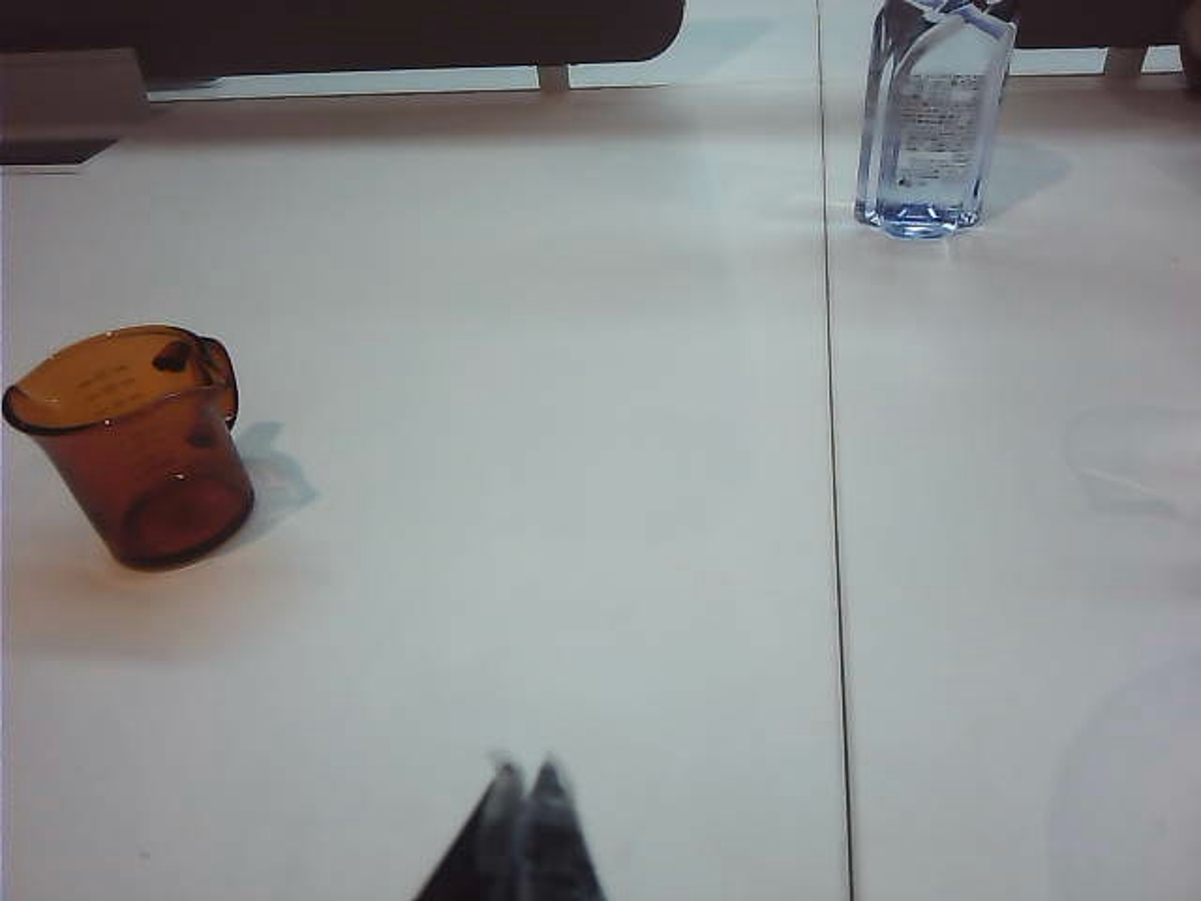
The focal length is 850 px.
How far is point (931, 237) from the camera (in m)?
0.426
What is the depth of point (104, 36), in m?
0.672
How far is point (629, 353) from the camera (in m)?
0.367
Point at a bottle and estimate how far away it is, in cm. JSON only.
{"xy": [933, 113], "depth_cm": 38.6}
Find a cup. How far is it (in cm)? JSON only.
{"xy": [137, 445], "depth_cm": 25.8}
